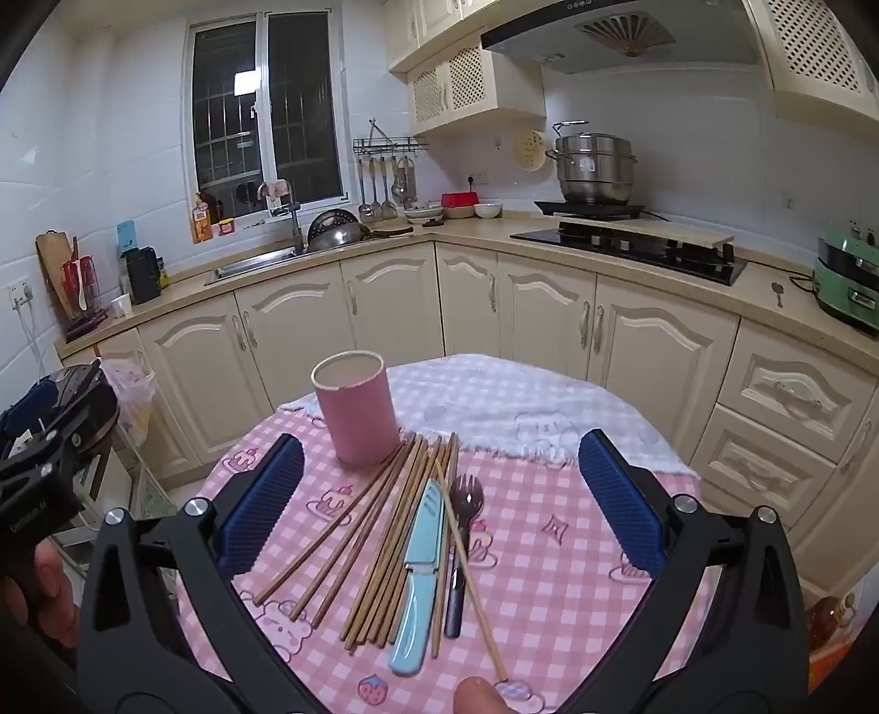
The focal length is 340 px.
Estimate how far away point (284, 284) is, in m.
1.15
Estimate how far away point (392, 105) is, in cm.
161.6
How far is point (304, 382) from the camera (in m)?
1.31
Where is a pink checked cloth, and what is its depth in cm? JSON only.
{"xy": [560, 591], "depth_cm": 20.2}
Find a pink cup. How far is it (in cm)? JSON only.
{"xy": [352, 390], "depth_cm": 31.6}
